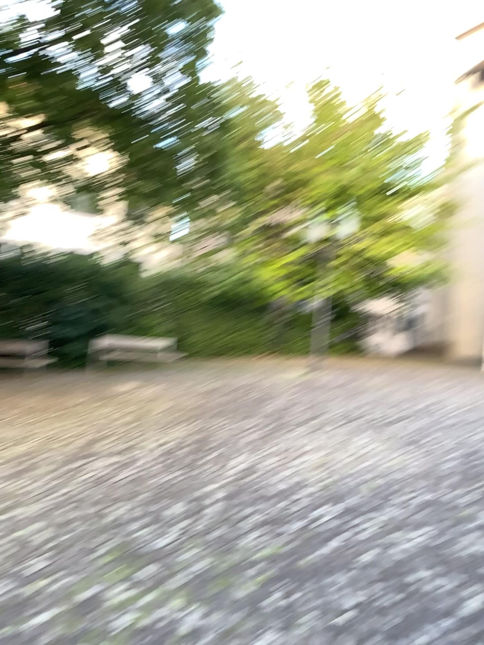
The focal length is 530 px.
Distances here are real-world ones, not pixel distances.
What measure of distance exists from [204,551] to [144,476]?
4.86ft

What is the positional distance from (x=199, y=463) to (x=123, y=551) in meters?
1.76

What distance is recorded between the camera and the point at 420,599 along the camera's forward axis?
2.50 meters

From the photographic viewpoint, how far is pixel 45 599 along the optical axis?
2471 millimetres

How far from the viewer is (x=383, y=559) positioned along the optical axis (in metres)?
2.91

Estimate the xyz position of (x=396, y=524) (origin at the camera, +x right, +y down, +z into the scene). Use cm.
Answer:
(99, 133, 342)

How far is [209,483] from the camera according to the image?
13.7ft

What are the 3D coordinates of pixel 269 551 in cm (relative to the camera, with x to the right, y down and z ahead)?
(16, 132, 298)

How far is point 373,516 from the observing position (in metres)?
3.54

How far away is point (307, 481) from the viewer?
14.0 feet

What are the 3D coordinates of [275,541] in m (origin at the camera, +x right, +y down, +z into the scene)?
(0.20, 1.32, 3.11)

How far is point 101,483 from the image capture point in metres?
4.13

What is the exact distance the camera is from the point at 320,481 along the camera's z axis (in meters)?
4.27

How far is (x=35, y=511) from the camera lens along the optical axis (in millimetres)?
3553
